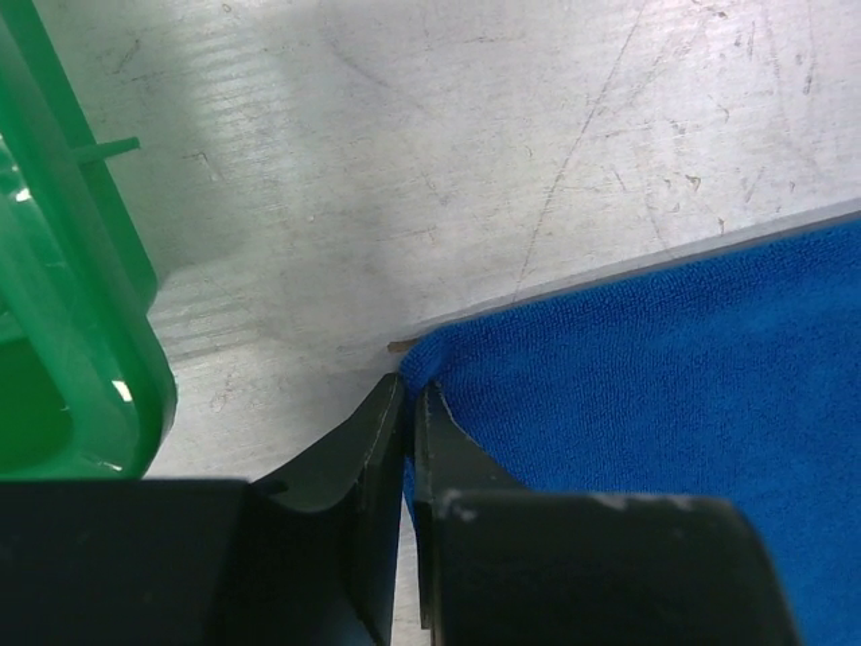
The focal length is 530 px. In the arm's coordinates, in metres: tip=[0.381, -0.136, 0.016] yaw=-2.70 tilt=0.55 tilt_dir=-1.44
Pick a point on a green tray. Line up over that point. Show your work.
Green tray: pixel (94, 310)
Where the gripper would land: (408, 386)
Error right in the image ≈ -0.050 m
Error up in the image ≈ 0.047 m
Image right, in the arm's axes = (cos(yaw), sin(yaw)) = (cos(-2.70), sin(-2.70)) = (-0.904, -0.427)
Image up, in the arm's axes = (-sin(yaw), cos(yaw)) = (0.427, -0.904)
Move = error right × image right + error up × image up = -0.050 × (-0.904, -0.427) + 0.047 × (0.427, -0.904) = (0.065, -0.021) m
New position = tip + move = (0.381, -0.136) + (0.065, -0.021) = (0.446, -0.157) m
Distance to move = √(0.065² + (-0.021)²) = 0.068 m
Lined up already (within 0.02 m)? 0.068 ≥ 0.02, so no
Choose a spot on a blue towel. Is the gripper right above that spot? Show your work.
Blue towel: pixel (673, 404)
Where the gripper would land: (408, 386)
Error right in the image ≈ 0.085 m
Error up in the image ≈ -0.012 m
Image right, in the arm's axes = (cos(yaw), sin(yaw)) = (cos(-2.70), sin(-2.70)) = (-0.904, -0.427)
Image up, in the arm's axes = (-sin(yaw), cos(yaw)) = (0.427, -0.904)
Move = error right × image right + error up × image up = 0.085 × (-0.904, -0.427) + (-0.012) × (0.427, -0.904) = (-0.082, -0.025) m
New position = tip + move = (0.381, -0.136) + (-0.082, -0.025) = (0.299, -0.161) m
Distance to move = √((-0.082)² + (-0.025)²) = 0.086 m
Lined up (within 0.02 m)? 0.086 ≥ 0.02, so no
